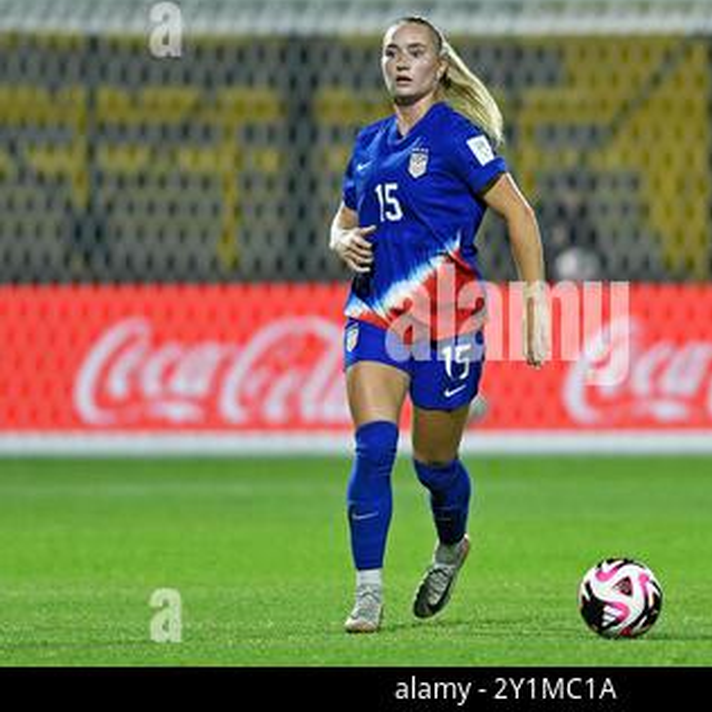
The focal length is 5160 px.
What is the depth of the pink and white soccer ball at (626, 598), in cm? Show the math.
Endpoints: (578, 597), (663, 597)
Real span ≈ 28.1 cm
Apparent span = 663 - 578 = 85 px
Distance from the camera = focal length · real span / apparent span = 5160 · 28.1 / 85 = 1705.8 cm
